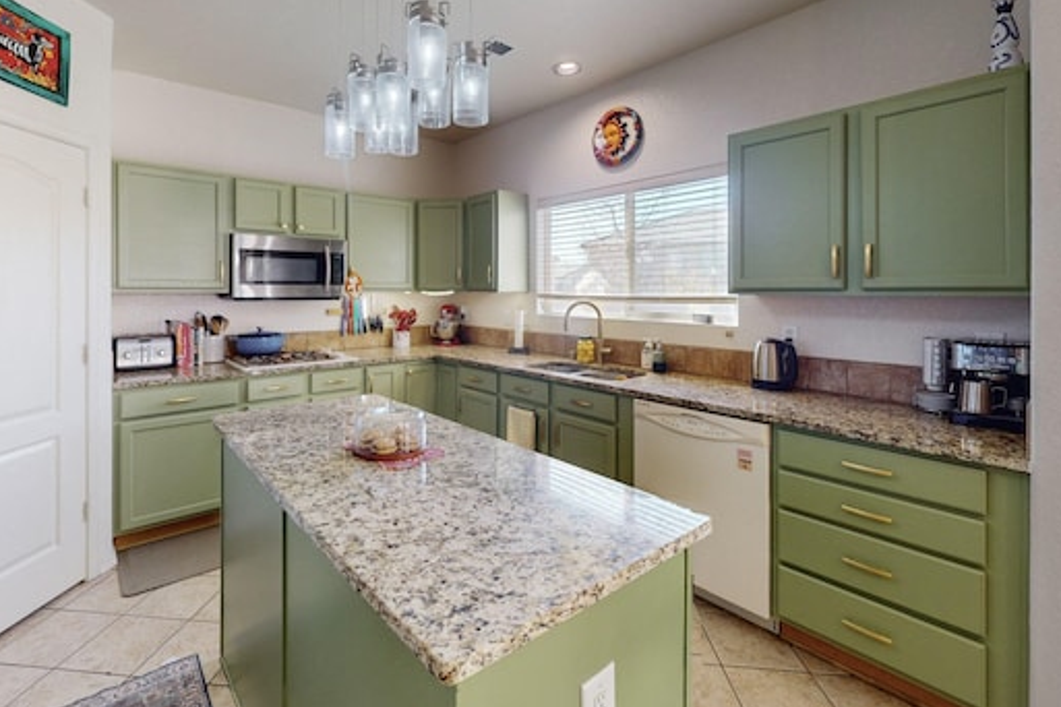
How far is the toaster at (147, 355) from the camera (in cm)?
313.7
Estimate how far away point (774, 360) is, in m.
2.544
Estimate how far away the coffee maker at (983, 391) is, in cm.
183.2
